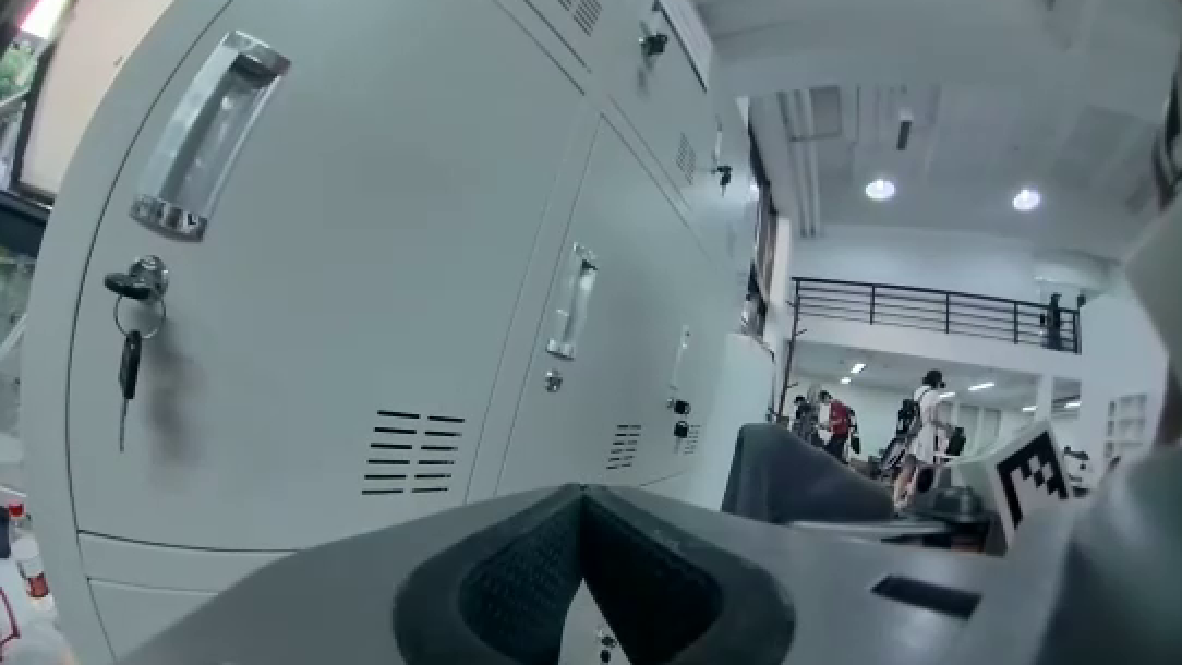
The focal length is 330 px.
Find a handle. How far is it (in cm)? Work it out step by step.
Location: (574, 297)
Edges: (559, 357), (587, 249)
Apparent size = sqrt((587 - 559)^2 + (357 - 249)^2) = 112 px
True size: about 11.0 cm
Distance = focal length * true size / apparent size = 330 * 11.0 / 112 = 32.4 cm
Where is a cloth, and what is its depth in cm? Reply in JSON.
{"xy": [781, 478], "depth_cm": 17.2}
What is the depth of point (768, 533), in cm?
7.3
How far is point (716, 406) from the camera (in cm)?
73.5
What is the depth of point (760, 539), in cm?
7.0
